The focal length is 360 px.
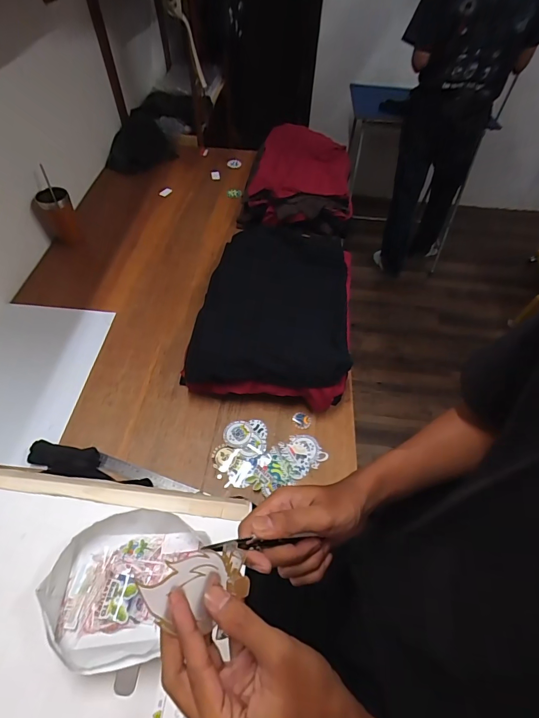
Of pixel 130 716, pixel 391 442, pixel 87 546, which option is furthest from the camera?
pixel 391 442

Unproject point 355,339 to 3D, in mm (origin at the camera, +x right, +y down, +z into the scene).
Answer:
(456, -101, 1932)

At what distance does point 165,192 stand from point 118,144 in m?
0.301

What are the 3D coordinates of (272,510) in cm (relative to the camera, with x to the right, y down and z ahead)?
(0.2, 13.7, 32.9)

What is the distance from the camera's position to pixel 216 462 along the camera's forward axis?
0.737 metres

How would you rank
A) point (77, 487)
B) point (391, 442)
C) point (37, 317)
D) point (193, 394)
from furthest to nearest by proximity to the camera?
point (391, 442)
point (37, 317)
point (193, 394)
point (77, 487)

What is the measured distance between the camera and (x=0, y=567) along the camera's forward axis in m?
0.471

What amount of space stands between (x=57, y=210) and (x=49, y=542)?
881mm

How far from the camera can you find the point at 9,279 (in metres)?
1.016

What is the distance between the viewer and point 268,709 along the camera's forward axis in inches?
9.25

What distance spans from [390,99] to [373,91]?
0.402ft

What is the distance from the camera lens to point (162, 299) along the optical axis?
39.87 inches

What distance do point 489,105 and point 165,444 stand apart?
6.939 feet

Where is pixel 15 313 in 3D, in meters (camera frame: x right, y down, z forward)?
(-0.661, -0.118, 0.947)

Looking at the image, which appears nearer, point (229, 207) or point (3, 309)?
point (3, 309)

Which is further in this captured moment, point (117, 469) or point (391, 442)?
point (391, 442)

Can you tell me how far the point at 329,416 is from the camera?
798 millimetres

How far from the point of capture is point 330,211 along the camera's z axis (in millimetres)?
1147

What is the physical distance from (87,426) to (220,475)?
0.994ft

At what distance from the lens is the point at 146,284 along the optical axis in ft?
3.394

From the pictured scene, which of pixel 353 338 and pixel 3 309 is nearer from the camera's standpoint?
pixel 3 309

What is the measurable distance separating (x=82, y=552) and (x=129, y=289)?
72.2cm

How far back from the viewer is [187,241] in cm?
114.2
